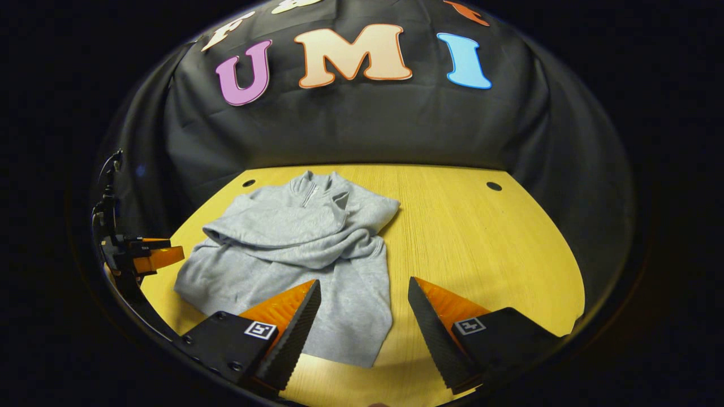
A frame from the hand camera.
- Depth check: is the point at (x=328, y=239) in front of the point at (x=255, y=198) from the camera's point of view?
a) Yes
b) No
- a) Yes
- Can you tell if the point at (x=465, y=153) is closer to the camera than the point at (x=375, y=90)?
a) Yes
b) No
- b) No
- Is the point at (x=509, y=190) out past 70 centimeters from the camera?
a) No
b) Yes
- a) No
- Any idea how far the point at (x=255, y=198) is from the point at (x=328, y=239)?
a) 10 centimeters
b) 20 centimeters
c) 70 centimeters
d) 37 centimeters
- d) 37 centimeters
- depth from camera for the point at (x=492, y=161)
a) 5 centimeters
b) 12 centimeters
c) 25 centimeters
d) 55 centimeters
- d) 55 centimeters
